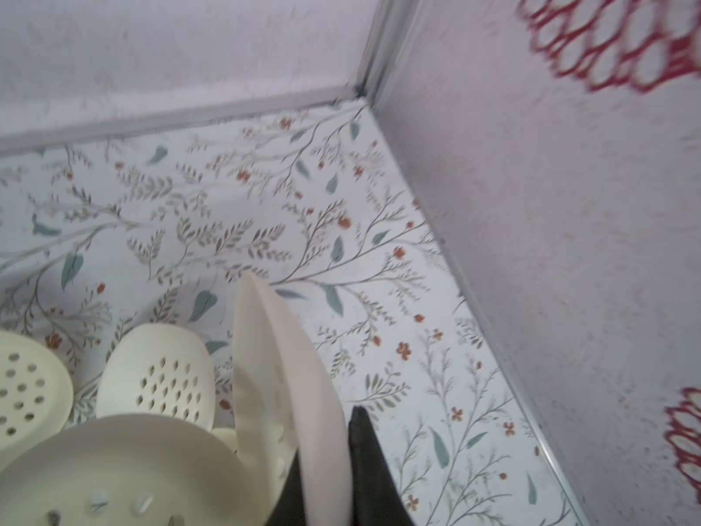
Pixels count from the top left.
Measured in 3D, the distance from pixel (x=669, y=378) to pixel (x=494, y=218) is 19.1 cm.
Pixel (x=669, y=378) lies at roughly 25.3 cm from the camera.
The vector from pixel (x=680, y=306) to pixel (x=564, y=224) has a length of 9.5 cm.
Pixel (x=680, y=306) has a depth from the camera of 23.4 cm.
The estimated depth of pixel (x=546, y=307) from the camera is 32.5 cm.
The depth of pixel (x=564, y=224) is 28.5 cm.
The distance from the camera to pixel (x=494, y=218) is 34.7 cm.
